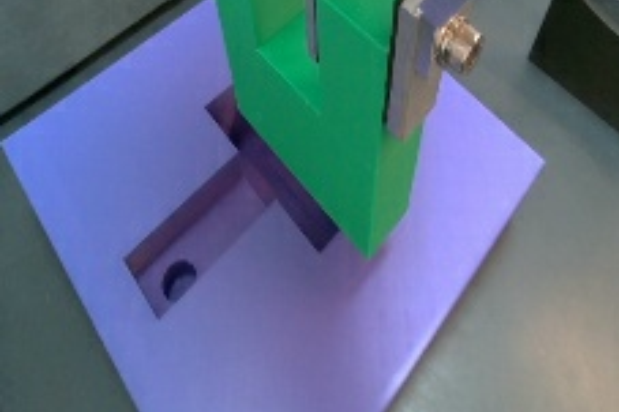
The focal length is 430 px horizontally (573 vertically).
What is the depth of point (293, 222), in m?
0.234
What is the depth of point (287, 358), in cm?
20.2
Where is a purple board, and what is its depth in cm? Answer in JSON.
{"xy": [274, 372], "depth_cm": 19.9}
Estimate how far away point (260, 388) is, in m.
0.195
